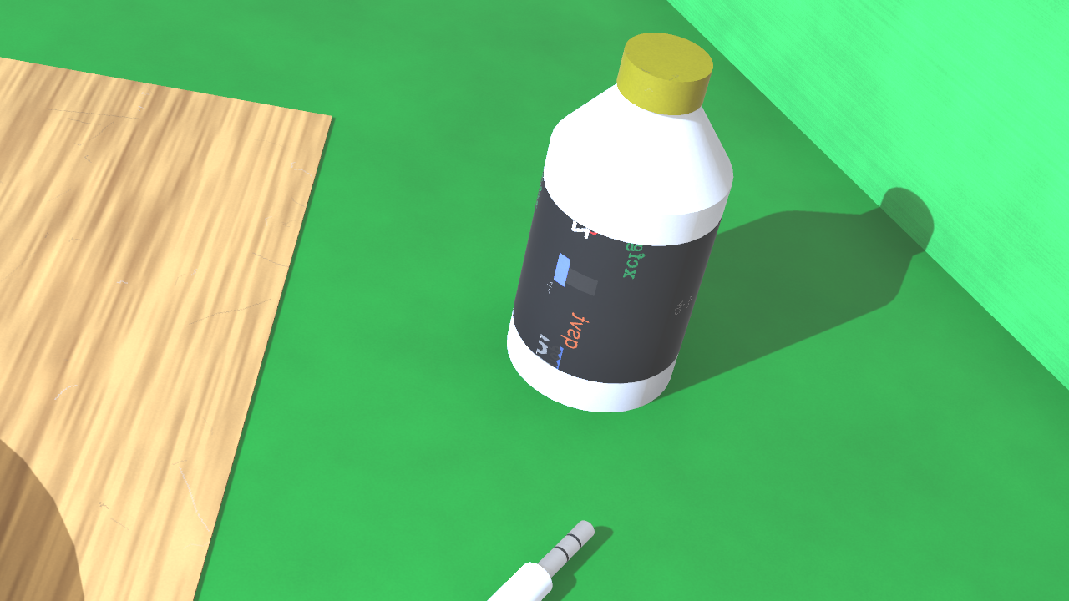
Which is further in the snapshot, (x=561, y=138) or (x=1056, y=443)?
(x=1056, y=443)

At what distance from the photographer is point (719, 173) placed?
1.712 ft

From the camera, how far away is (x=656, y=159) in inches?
19.95

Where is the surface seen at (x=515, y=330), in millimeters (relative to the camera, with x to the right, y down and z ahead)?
(-7, 11, 573)

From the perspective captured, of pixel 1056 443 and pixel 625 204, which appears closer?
pixel 625 204

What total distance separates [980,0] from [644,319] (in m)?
0.212

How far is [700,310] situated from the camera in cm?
62.3

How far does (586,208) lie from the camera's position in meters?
0.514

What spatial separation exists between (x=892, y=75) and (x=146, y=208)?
32.7cm

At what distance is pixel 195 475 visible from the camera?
508 mm

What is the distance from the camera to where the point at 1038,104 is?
24.03 inches

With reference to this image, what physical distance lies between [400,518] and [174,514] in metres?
0.073

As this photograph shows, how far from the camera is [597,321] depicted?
539mm

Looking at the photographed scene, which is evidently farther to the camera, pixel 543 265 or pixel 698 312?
pixel 698 312

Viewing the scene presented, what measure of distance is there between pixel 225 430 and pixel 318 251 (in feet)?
0.352

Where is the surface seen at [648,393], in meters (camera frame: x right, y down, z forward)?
(0.042, 0.035, 0.571)

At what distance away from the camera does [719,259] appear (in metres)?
0.652

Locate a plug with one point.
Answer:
[541,573]
